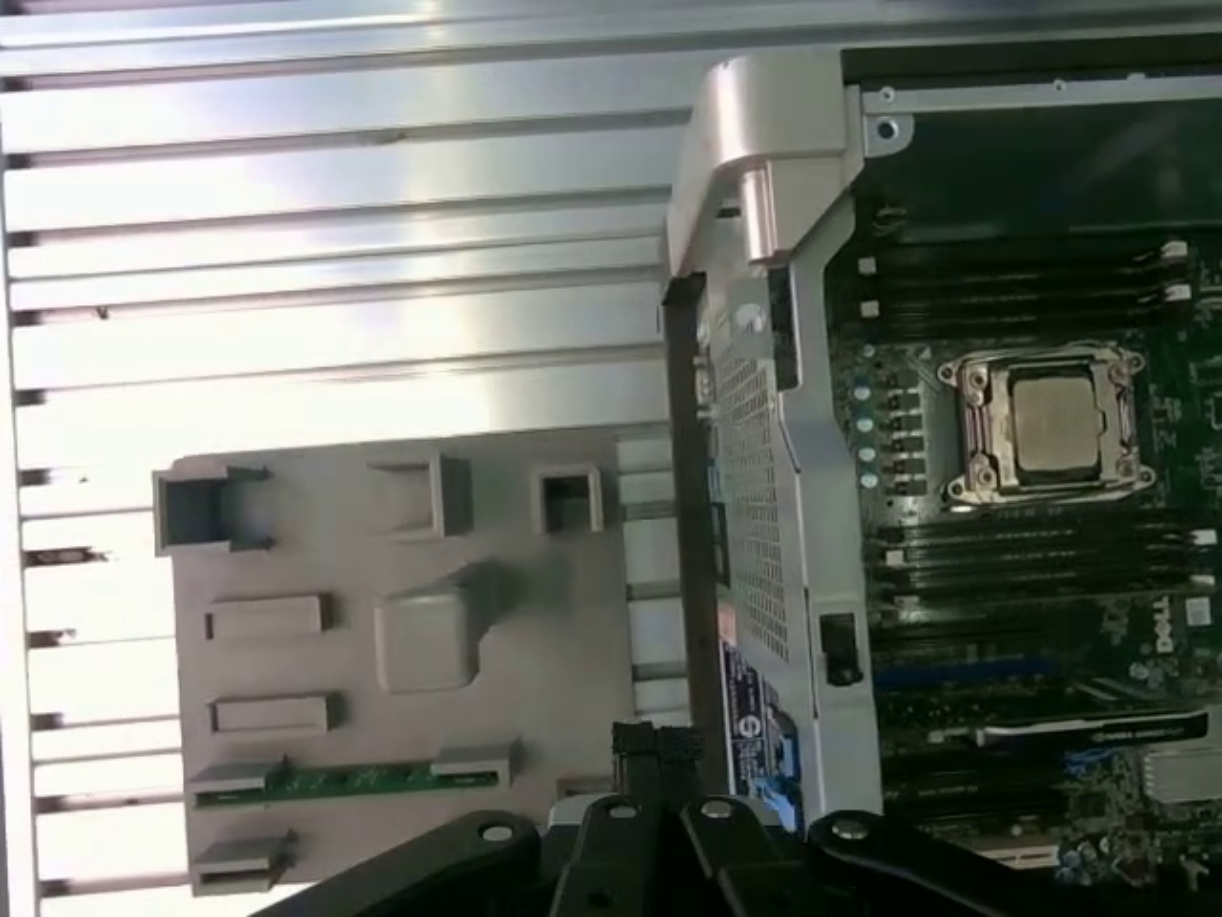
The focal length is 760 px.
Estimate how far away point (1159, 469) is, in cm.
36.3
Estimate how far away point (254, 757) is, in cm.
35.6
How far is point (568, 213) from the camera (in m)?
0.38
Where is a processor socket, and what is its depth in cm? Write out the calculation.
Pixel: (1051, 421)
Edges: (964, 431), (1135, 418)
Size in the image = sqrt((1135 - 964)**2 + (431 - 418)**2) = 171 px
Physical size ~ 8.4 cm
Distance from the camera = focal length * physical size / size in the image = 760 * 8.4 / 171 = 37.3 cm
